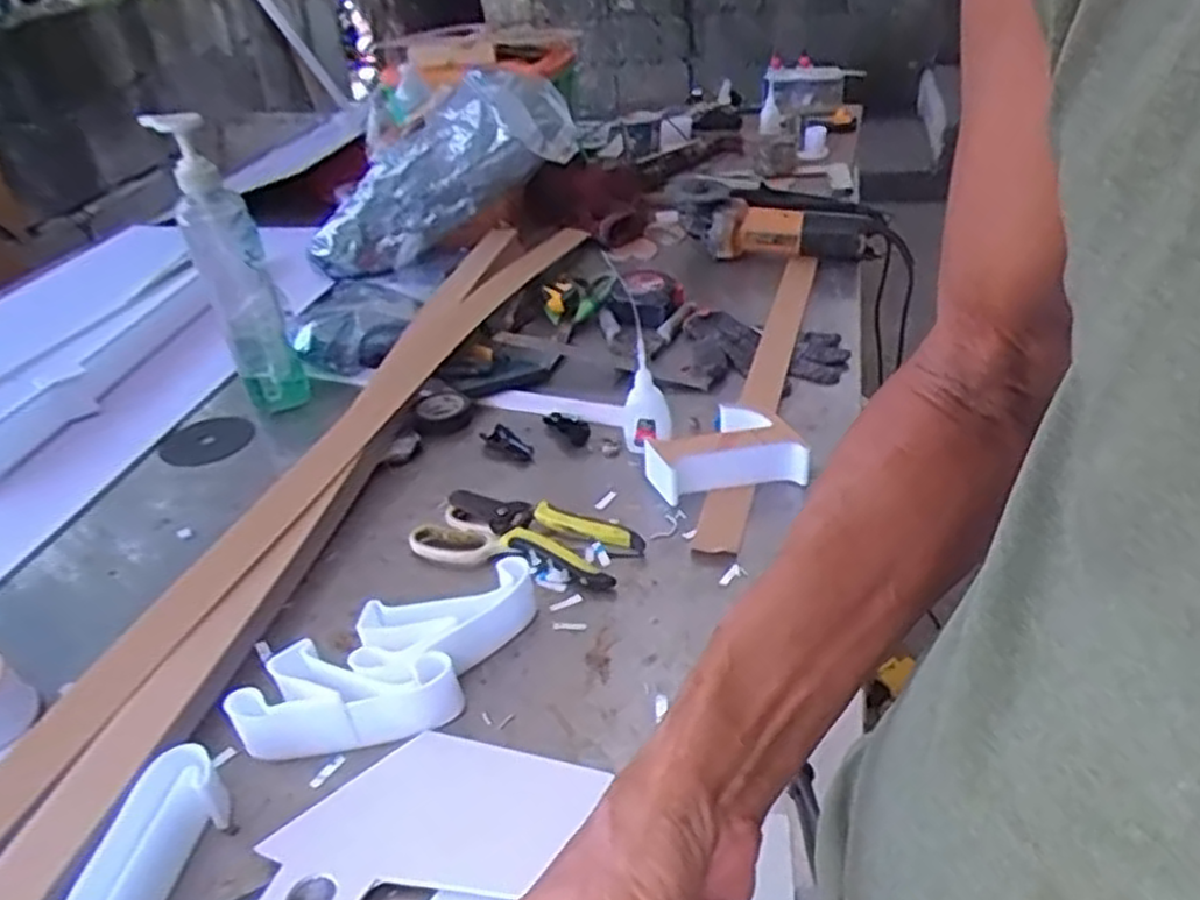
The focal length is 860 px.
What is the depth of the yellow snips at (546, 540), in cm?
70.8
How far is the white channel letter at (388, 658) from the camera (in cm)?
58.5
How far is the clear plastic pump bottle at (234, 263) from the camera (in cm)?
83.2
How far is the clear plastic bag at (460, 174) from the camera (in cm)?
116.4
